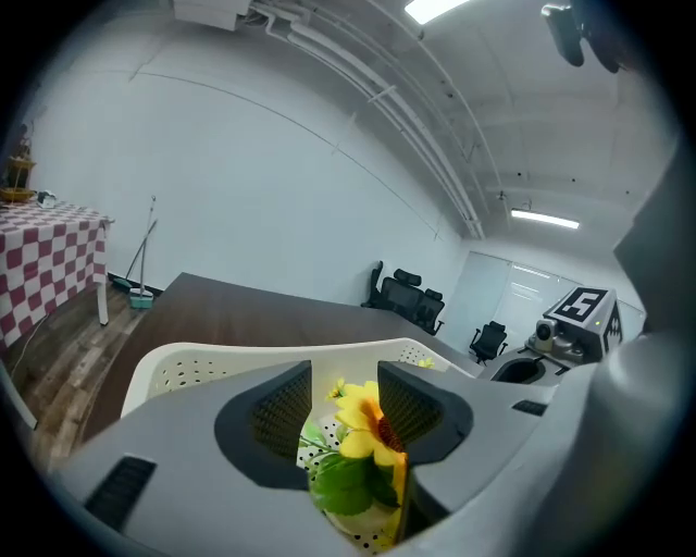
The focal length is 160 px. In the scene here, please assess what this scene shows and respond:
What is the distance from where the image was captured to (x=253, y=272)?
1.495 meters

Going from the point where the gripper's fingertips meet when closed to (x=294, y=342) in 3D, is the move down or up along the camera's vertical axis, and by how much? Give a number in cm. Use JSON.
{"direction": "down", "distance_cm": 10.5}

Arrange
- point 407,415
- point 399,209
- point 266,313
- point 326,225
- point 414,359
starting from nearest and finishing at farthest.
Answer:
1. point 407,415
2. point 414,359
3. point 266,313
4. point 326,225
5. point 399,209

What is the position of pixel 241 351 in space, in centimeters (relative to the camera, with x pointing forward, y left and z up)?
(11.3, 8.5, -6.0)

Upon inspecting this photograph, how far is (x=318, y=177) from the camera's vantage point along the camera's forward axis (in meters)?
1.518

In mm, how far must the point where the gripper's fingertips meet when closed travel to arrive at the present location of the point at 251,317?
391

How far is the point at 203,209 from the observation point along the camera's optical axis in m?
1.096

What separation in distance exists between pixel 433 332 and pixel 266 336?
8.696 ft

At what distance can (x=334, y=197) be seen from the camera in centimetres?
167.0

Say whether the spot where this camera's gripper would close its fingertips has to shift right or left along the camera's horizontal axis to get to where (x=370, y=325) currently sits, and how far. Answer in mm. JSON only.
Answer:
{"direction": "right", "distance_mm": 91}

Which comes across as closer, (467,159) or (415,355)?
(415,355)

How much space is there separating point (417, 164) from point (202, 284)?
2.879 m

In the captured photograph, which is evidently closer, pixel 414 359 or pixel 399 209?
pixel 414 359

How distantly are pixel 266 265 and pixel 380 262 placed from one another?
1.442 meters

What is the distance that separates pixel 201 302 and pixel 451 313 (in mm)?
4113

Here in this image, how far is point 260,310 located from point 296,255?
1290 mm

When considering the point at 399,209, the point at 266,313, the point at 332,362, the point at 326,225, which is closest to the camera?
the point at 332,362

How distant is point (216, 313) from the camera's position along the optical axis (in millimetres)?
331

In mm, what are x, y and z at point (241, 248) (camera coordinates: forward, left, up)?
(1376, 986, 272)

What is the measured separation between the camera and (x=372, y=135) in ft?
5.356

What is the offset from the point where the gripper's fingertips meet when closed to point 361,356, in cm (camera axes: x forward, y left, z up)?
(9.3, -1.1, -5.0)

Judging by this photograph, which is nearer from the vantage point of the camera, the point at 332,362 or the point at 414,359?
the point at 332,362

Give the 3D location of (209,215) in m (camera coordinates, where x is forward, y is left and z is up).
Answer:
(1.140, 1.208, 0.541)

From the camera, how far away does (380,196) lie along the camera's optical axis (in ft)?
6.404

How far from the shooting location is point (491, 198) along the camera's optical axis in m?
2.625

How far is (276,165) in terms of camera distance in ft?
4.242

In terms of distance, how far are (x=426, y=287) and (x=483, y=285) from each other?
4.365 feet
